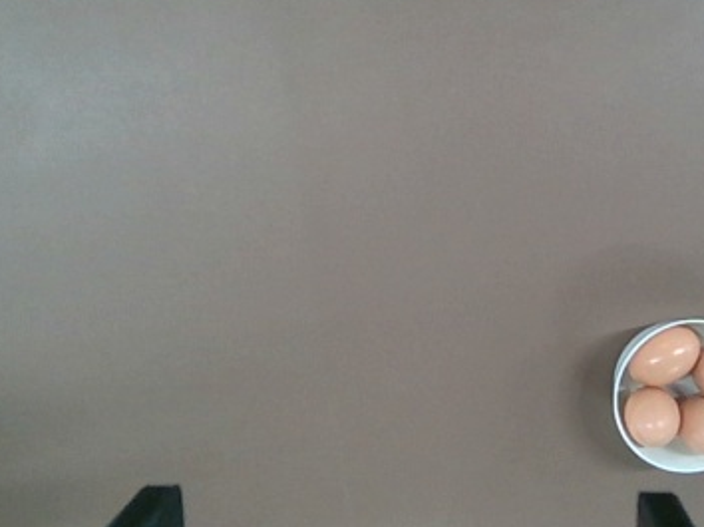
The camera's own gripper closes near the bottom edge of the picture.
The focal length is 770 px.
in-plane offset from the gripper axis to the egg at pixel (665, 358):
right 16 centimetres, down 9 centimetres
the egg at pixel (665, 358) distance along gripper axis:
40 centimetres
